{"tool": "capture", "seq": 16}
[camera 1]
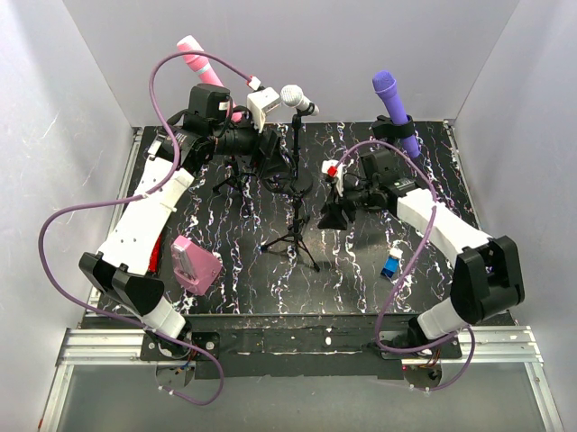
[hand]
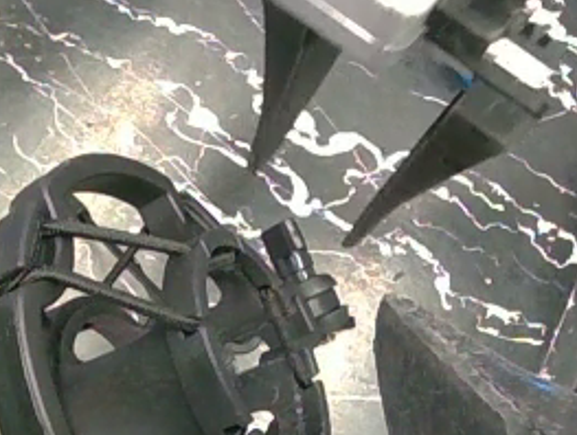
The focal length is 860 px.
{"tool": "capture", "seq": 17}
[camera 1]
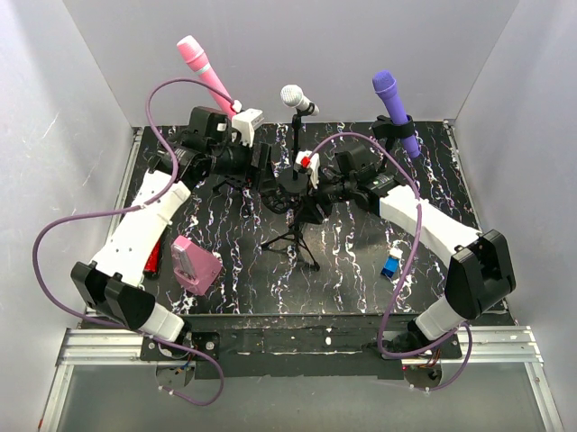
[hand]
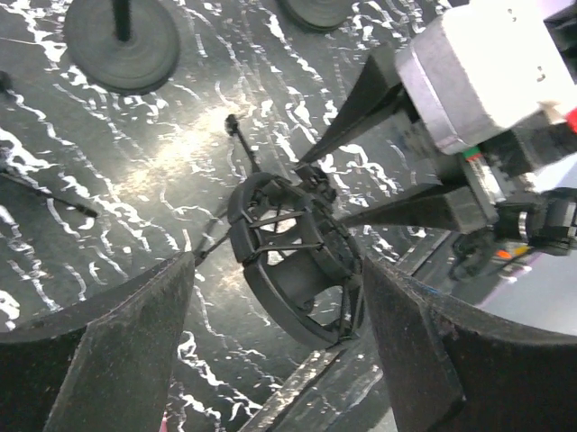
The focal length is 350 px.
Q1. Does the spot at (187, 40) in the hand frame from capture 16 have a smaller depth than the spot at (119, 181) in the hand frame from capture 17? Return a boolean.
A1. False

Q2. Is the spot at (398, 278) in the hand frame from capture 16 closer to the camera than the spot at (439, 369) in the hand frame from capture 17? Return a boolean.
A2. False

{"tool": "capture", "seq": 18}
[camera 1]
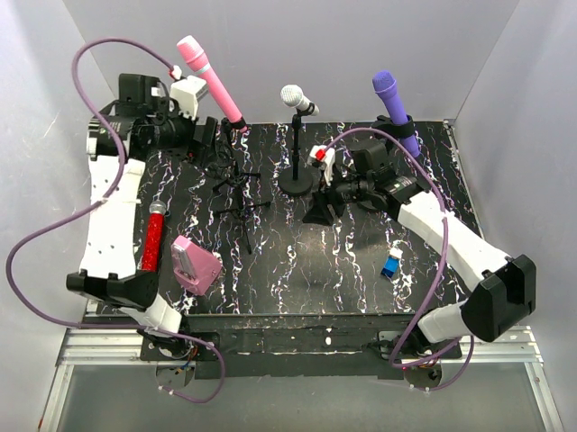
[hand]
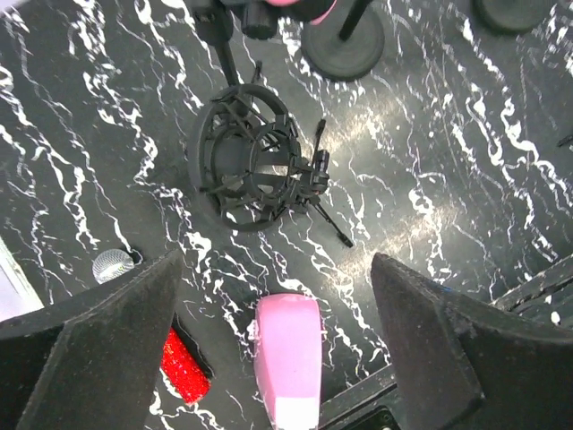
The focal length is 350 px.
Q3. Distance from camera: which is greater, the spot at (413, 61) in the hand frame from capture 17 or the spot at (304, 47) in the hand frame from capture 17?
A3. The spot at (304, 47) in the hand frame from capture 17

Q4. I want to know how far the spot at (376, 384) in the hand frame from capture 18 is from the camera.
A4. 51.0cm

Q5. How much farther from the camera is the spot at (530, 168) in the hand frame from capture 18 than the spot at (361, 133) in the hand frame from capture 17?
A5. 27.0cm

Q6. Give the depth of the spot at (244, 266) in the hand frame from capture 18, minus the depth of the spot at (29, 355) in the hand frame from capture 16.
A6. 36.1cm

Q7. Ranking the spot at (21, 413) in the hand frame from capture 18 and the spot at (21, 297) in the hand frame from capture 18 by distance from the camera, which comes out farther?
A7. The spot at (21, 297) in the hand frame from capture 18

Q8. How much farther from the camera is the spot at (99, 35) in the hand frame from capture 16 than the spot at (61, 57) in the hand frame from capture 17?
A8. 14.8cm

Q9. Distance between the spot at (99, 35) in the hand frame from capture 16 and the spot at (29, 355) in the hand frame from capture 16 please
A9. 40.3cm

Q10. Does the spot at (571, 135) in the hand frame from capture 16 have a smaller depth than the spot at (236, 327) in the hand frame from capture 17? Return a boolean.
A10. False

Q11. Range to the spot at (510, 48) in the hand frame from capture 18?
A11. 49.6cm

